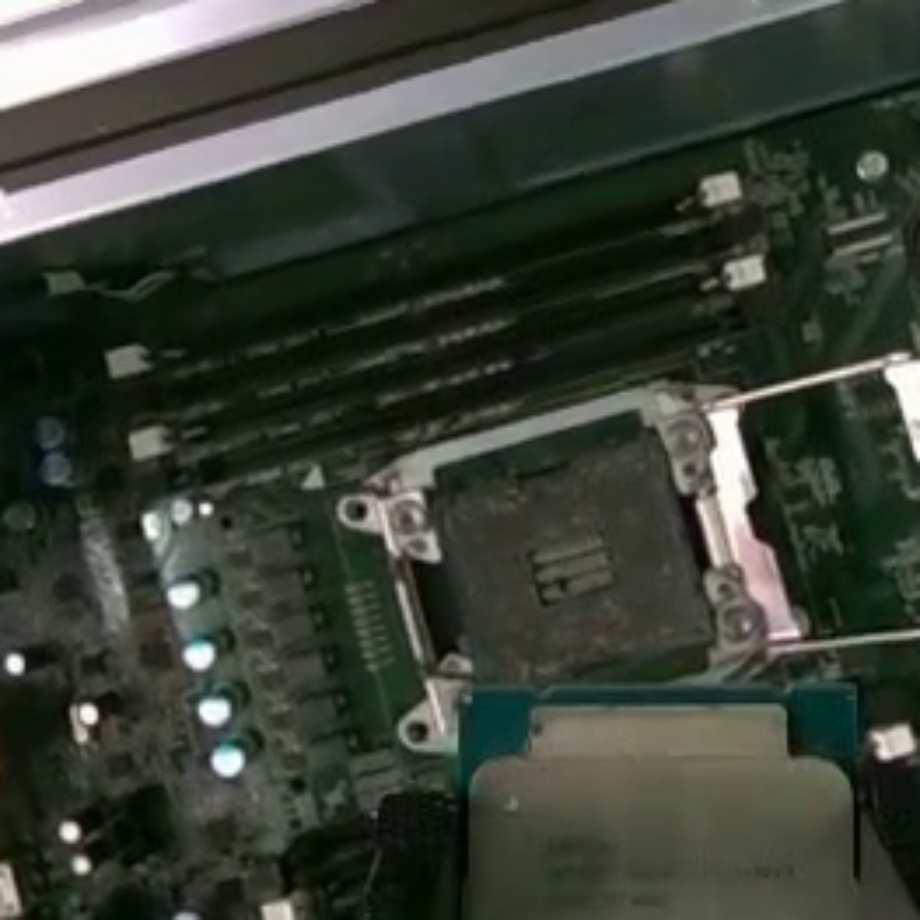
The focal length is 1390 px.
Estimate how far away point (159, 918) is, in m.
0.33
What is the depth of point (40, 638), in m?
0.34
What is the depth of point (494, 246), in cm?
34.4
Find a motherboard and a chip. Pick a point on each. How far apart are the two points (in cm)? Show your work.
Motherboard: pixel (743, 411), depth ≈ 34.0 cm
Chip: pixel (571, 568), depth ≈ 33.7 cm
Gap in the image plane ≈ 5.6 cm
Depth gap = 34.0 - 33.7 = 0.3 cm
Distance = sqrt(gap in the image plane^2 + depth gap^2) = sqrt(5.6^2 + 0.3^2) = 5.6 cm
